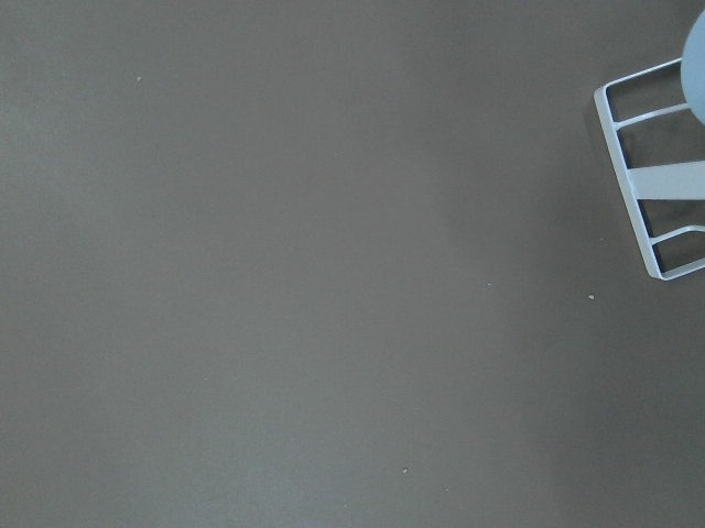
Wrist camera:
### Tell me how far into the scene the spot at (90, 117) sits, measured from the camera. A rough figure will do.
348 mm

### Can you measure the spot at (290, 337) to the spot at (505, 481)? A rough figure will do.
186 mm

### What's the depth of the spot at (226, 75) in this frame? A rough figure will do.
340 mm

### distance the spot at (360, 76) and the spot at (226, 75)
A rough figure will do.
89 mm

